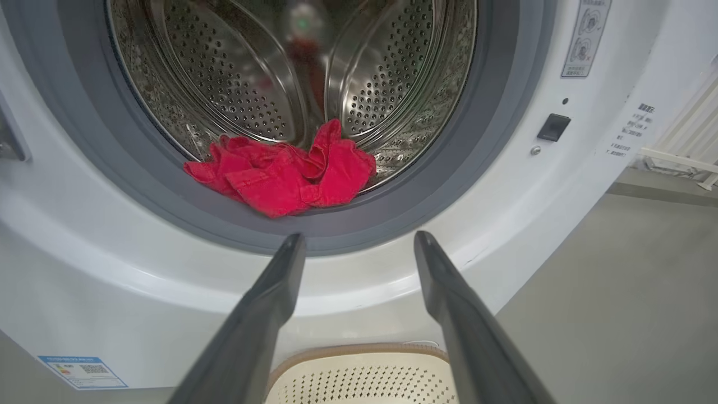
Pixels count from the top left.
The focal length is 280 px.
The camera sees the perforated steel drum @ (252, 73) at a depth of forty-nine centimetres.
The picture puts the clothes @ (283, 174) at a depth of thirty centimetres.
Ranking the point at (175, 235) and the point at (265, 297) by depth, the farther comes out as the point at (175, 235).
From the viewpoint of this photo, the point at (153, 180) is twenty-one centimetres away.
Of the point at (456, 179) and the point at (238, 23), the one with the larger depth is the point at (238, 23).
